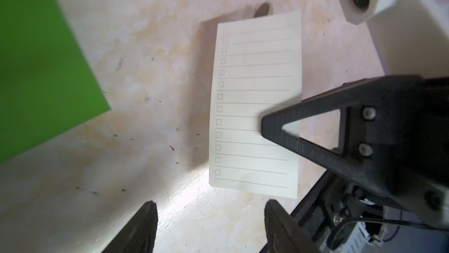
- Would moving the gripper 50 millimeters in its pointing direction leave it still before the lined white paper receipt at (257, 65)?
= Yes.
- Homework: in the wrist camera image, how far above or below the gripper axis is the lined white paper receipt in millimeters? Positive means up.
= 58
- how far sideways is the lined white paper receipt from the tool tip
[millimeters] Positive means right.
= 39
